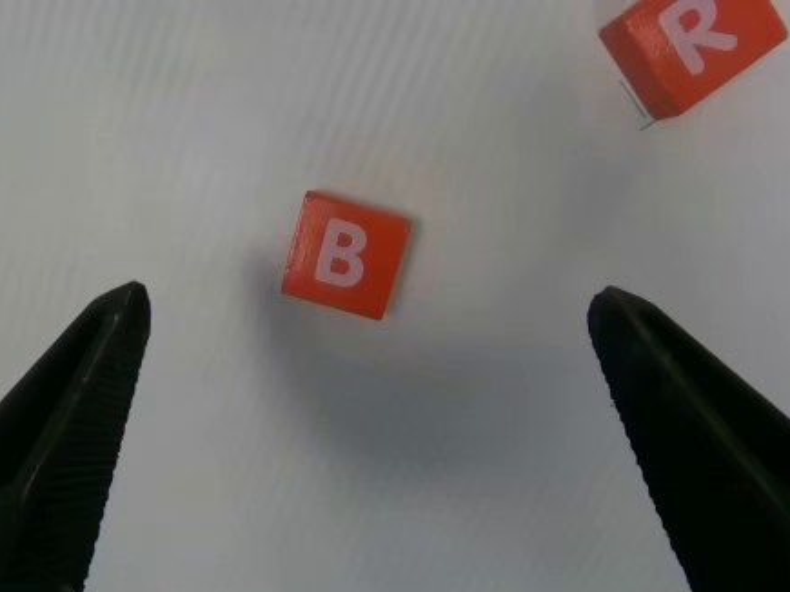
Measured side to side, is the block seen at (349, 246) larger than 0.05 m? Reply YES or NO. NO
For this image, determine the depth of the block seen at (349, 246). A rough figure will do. About 0.16 m
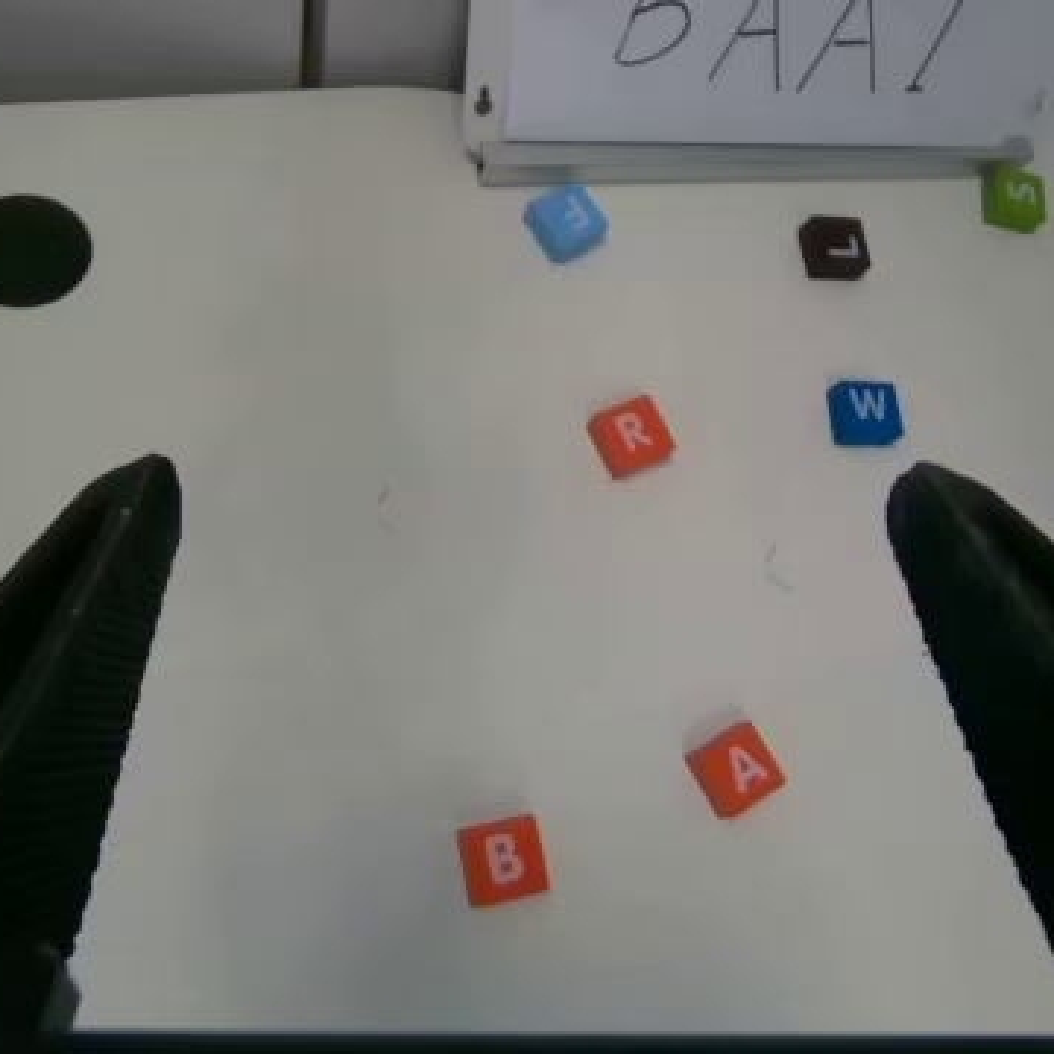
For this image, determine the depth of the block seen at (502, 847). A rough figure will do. About 0.36 m
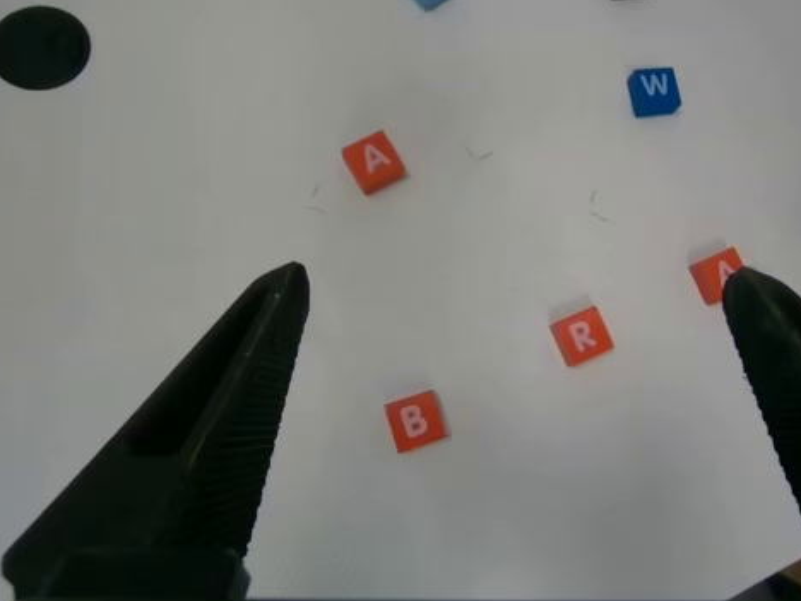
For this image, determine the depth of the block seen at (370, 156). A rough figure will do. About 0.35 m
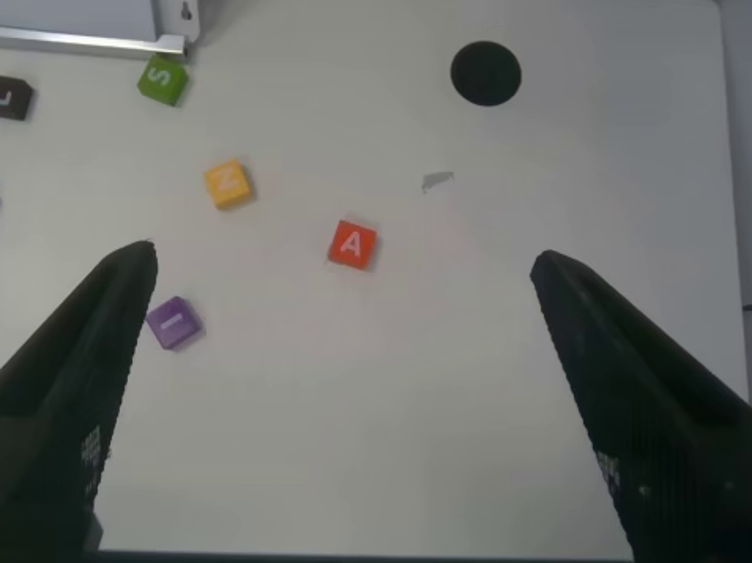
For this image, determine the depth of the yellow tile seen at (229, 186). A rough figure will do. About 0.39 m
